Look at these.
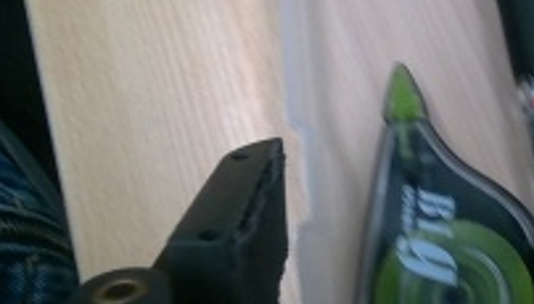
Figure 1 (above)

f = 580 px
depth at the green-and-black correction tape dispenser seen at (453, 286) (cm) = 8.7
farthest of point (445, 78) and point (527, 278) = point (445, 78)
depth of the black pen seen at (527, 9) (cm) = 12.3
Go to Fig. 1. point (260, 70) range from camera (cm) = 15.1
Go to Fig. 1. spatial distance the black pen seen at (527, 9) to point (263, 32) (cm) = 6.8
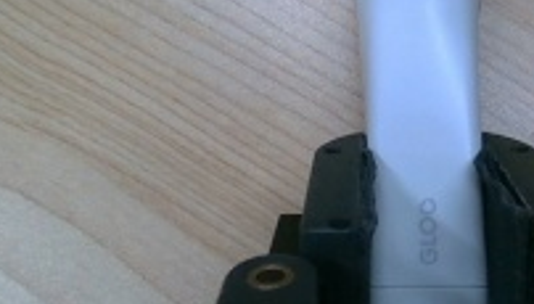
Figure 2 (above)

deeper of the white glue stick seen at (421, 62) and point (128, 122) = point (128, 122)
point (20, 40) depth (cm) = 13.2
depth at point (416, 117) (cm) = 7.8
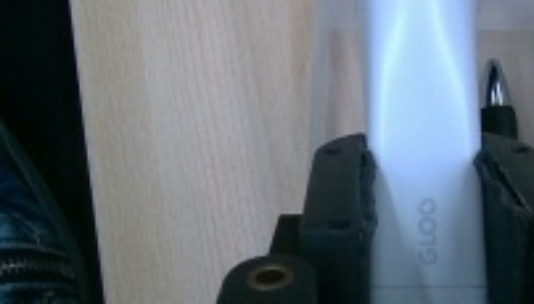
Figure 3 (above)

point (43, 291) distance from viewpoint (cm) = 21.0
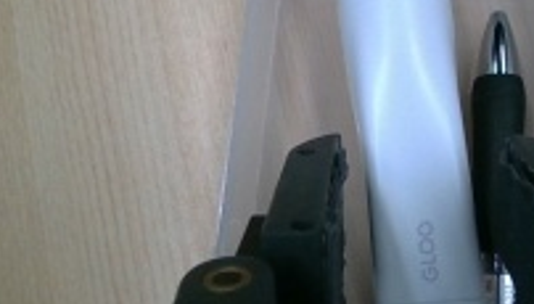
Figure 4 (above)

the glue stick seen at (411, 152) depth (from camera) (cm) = 9.6
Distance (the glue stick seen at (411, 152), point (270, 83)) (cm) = 5.2
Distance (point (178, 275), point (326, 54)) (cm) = 6.2
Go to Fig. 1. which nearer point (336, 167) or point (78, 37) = point (336, 167)
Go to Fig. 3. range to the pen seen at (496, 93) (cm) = 16.7
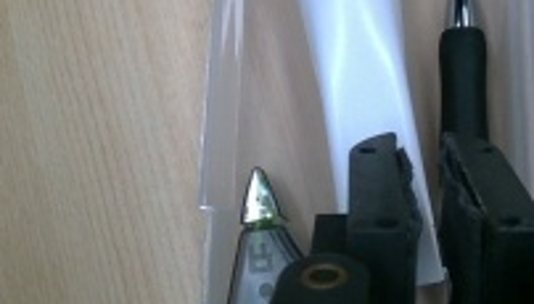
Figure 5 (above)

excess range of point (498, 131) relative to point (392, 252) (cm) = 5.7
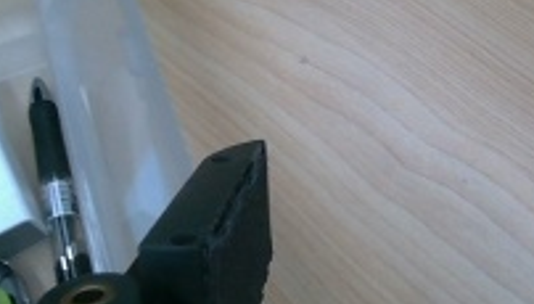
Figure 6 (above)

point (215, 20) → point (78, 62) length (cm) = 6.4
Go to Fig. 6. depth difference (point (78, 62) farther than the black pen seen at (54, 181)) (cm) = 4.0
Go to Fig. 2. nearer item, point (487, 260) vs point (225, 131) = point (487, 260)
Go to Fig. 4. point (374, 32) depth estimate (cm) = 11.4
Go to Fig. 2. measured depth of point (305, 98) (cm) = 12.0
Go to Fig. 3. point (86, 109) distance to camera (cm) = 19.5
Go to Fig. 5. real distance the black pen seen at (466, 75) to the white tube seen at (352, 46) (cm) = 2.6
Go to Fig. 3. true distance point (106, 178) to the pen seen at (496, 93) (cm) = 12.2
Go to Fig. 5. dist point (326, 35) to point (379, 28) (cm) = 1.1
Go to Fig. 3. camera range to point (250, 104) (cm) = 18.6
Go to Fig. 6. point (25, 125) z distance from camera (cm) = 26.8
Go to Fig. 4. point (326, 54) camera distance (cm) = 13.8
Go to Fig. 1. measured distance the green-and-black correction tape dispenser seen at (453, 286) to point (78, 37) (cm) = 12.7
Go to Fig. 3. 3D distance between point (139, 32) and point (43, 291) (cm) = 9.3
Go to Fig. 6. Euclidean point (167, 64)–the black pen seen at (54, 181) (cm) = 7.1
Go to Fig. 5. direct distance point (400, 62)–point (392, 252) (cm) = 5.1
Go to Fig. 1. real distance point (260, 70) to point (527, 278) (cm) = 8.9
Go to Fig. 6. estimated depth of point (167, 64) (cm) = 27.4
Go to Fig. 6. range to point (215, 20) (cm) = 28.3
